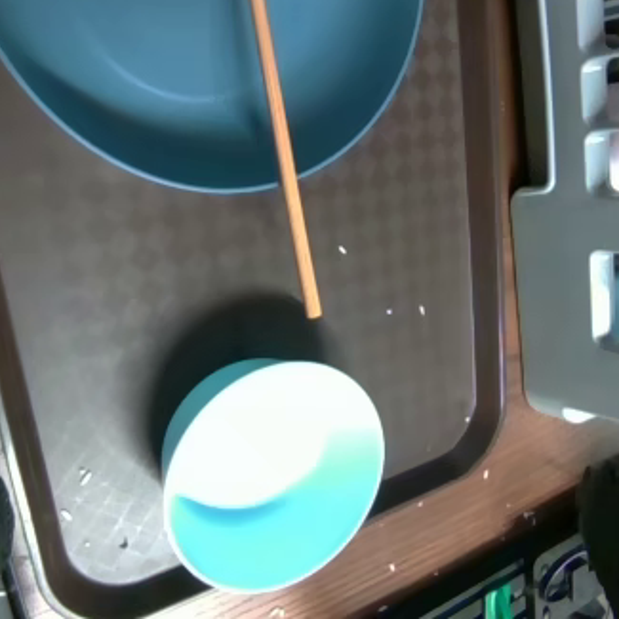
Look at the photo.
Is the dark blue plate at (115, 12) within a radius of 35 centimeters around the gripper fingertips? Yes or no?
yes
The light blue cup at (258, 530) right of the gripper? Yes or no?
no
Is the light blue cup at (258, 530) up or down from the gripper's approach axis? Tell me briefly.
Move the gripper down.
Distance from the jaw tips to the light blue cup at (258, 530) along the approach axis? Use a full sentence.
In the gripper's forward direction, the gap from the tips to the light blue cup at (258, 530) measures 6.8 inches.
